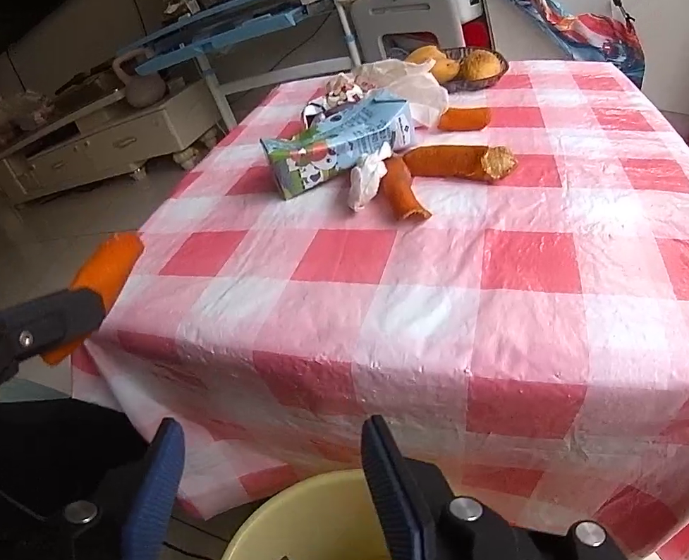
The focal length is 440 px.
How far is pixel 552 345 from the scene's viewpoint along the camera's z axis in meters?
0.181

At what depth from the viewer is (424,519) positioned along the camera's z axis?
0.240ft

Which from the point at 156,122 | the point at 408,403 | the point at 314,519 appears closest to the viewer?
the point at 408,403

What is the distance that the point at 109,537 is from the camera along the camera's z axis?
61mm

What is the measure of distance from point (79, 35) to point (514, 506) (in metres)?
2.442

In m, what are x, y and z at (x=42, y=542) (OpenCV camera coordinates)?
(-0.054, 0.048, 0.055)

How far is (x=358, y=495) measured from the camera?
13.47 inches

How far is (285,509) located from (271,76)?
148.0cm

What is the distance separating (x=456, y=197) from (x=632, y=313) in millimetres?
146

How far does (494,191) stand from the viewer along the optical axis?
0.286m

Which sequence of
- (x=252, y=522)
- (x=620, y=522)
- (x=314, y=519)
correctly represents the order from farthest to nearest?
(x=314, y=519) > (x=252, y=522) > (x=620, y=522)

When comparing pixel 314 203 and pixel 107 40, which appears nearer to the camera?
pixel 314 203

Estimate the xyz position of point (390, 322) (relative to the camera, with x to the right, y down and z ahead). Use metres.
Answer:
(0.023, 0.021, 0.215)

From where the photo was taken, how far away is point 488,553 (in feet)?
0.206

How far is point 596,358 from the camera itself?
0.170m

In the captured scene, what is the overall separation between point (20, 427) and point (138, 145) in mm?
1600

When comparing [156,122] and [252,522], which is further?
[156,122]

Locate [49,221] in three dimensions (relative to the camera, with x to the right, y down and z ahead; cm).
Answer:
(-145.8, -33.5, 180.0)

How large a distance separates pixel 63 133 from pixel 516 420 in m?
2.300

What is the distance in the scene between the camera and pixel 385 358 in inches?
7.89

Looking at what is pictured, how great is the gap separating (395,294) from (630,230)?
0.157 m

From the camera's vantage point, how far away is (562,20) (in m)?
0.944
